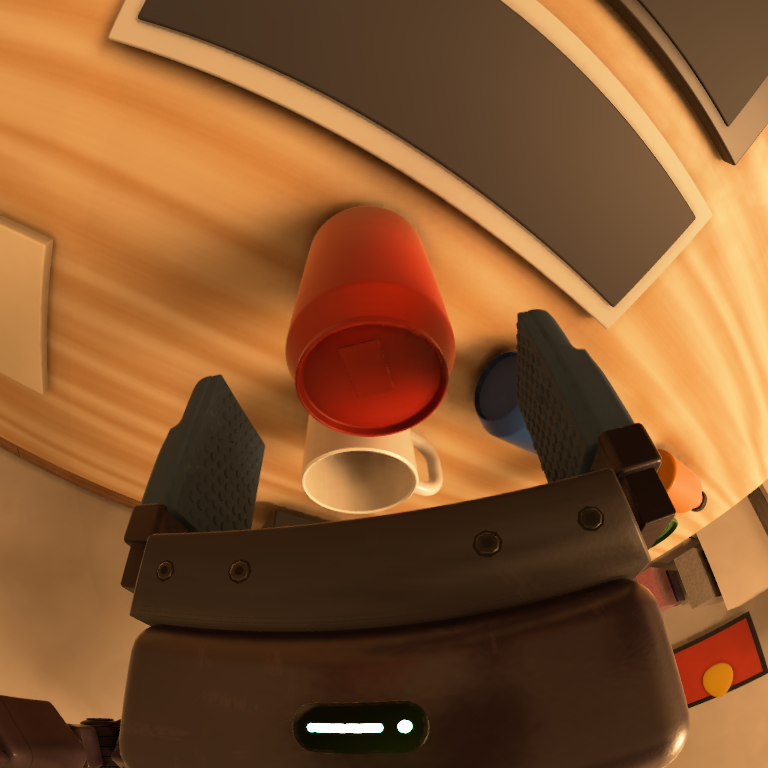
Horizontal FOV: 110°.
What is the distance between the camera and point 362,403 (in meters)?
0.15

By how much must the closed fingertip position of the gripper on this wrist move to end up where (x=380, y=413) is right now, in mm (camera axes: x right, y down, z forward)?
(2, 10, 23)

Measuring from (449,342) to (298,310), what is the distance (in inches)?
2.20

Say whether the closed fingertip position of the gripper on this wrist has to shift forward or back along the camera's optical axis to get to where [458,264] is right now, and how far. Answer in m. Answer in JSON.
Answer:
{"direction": "forward", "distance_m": 0.107}

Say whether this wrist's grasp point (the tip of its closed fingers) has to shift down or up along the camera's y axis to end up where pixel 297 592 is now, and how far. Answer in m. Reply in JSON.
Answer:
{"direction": "down", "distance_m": 0.033}

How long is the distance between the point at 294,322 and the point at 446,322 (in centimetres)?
5.4

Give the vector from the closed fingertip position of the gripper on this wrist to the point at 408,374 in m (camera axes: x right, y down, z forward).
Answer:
(0.012, -0.004, 0.010)

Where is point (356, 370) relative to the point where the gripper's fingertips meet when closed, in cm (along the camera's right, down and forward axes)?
(-0.7, -0.6, 0.7)

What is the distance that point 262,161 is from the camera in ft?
0.62

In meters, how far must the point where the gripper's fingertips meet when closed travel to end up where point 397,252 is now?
0.06

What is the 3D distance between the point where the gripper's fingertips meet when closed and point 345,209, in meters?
0.13

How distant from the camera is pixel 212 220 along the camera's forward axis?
208 mm

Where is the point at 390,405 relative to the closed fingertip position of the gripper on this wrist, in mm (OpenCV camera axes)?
(5, 7, 20)

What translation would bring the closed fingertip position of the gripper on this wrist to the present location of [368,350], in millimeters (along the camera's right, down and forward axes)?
(-2, -12, 1)

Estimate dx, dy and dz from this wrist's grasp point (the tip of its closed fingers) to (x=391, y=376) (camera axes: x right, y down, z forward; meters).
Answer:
(0.006, -0.004, 0.011)

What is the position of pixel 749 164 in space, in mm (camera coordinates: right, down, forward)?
(271, -163, 175)

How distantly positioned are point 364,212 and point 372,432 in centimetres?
11.1

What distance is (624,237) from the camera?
0.663 feet

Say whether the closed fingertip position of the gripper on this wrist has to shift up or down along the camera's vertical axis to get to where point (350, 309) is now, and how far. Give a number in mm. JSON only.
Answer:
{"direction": "up", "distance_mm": 25}

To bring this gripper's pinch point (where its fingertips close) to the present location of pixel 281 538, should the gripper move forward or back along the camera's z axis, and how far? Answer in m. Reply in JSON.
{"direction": "back", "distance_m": 0.065}
